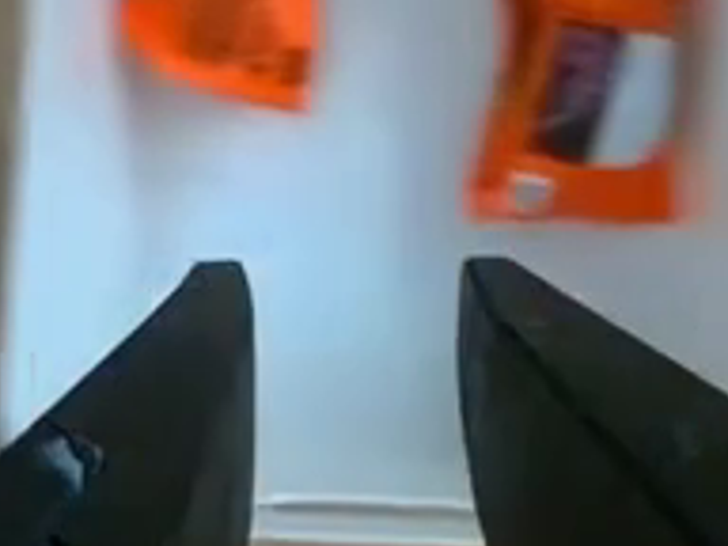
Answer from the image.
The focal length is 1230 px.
<question>Does the gap between the lens and pixel (x=149, y=195) exceed 0.4 m?</question>
<answer>Nope</answer>
<question>Does the gap between the lens and pixel (x=521, y=312) exceed 0.07 m?</question>
<answer>Yep</answer>
<question>Does the gap between the lens and pixel (x=407, y=286) exceed 0.15 m?</question>
<answer>Yep</answer>
<question>Does the gap between the lens and pixel (x=384, y=301) exceed 0.2 m?</question>
<answer>Yep</answer>
<question>Does the gap between the lens and pixel (x=172, y=468) exceed 0.04 m?</question>
<answer>Yep</answer>
